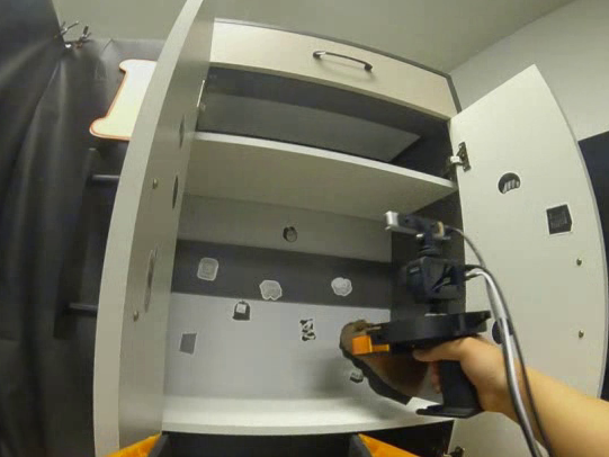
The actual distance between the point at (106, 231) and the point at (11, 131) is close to 347mm.
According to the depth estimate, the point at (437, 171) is 641mm from the camera.
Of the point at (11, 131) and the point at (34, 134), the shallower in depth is the point at (11, 131).
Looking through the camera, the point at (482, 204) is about 512mm away.
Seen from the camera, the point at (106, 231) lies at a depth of 669mm.
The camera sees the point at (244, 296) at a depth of 681mm.
